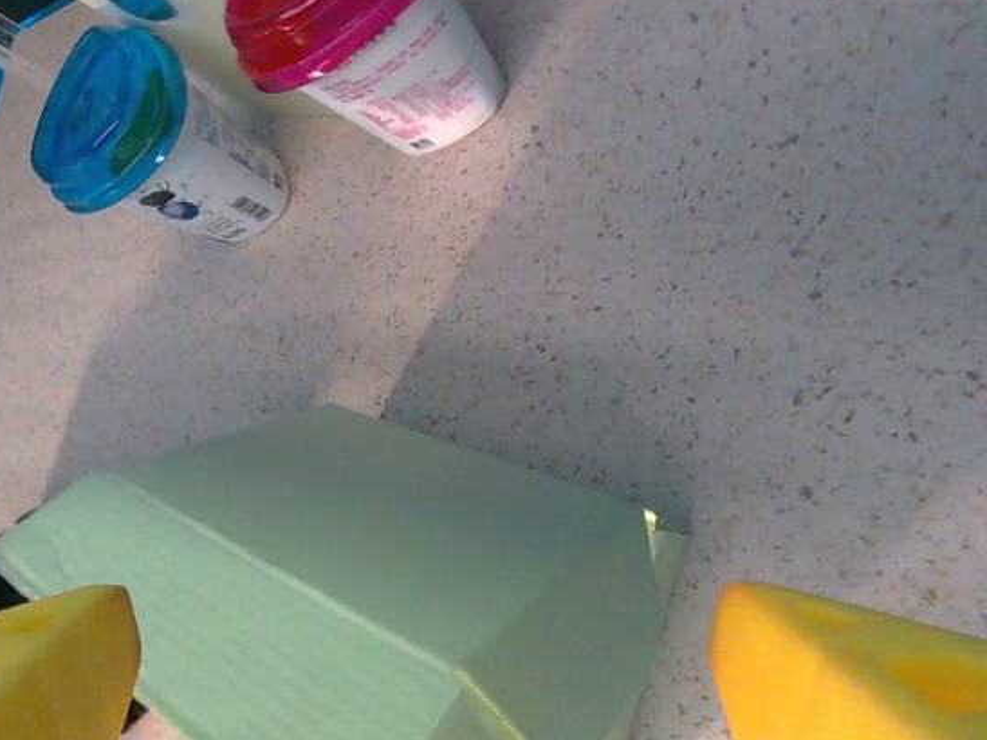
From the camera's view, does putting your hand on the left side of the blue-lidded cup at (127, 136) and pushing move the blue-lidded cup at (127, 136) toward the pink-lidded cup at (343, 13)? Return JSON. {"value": "yes"}
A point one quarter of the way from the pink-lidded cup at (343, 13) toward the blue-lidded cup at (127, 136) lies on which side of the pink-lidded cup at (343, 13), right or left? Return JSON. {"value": "left"}
